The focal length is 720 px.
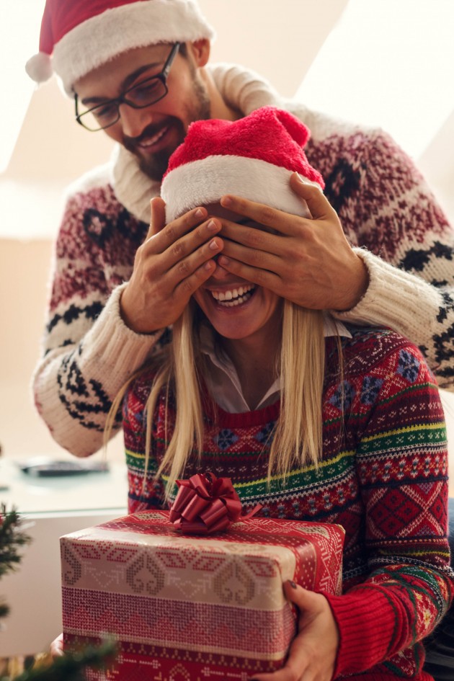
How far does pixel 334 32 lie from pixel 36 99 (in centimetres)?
84

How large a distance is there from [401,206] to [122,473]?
1.26 metres

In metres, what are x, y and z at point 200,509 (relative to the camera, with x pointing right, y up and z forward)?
(-0.03, -0.20, 0.83)

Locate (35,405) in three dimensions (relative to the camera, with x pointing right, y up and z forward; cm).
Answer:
(-39, -13, 147)

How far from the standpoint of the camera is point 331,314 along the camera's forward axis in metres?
1.12

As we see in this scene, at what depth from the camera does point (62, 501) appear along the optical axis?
1756 millimetres

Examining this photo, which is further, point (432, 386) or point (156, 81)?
point (156, 81)

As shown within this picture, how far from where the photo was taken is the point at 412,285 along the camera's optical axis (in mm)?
1145

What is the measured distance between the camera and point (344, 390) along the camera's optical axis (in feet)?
3.43

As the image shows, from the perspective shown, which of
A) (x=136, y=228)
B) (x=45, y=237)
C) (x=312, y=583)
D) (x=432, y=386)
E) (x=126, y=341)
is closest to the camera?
(x=312, y=583)

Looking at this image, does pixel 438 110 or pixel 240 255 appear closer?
pixel 240 255

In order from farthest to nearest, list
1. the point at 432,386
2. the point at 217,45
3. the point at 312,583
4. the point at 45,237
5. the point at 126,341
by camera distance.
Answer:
the point at 45,237, the point at 217,45, the point at 126,341, the point at 432,386, the point at 312,583

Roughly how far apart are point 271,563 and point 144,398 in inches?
22.0

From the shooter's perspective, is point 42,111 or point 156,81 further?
point 42,111

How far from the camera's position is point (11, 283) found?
243 centimetres

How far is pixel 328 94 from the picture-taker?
7.12 feet

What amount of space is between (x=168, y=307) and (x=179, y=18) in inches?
24.8

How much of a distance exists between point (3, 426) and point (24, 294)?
47 cm

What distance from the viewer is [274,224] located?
3.30ft

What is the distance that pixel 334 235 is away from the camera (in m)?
1.05

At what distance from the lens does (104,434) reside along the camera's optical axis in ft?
4.60

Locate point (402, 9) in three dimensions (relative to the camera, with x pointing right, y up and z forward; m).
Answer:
(0.47, 0.88, 1.92)

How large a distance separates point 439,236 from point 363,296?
33 centimetres
